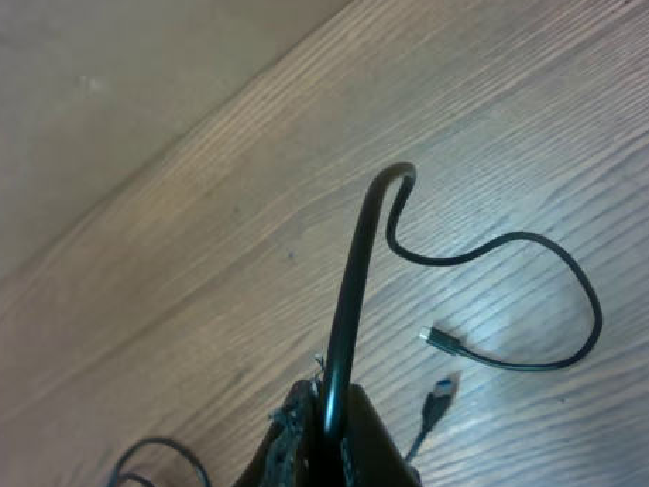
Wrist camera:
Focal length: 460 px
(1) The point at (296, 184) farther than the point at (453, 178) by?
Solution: 6.2 cm
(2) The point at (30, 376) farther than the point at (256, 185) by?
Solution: 9.8 cm
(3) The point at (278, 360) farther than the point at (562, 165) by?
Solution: 7.7 cm
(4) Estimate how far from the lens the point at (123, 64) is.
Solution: 39.7 cm
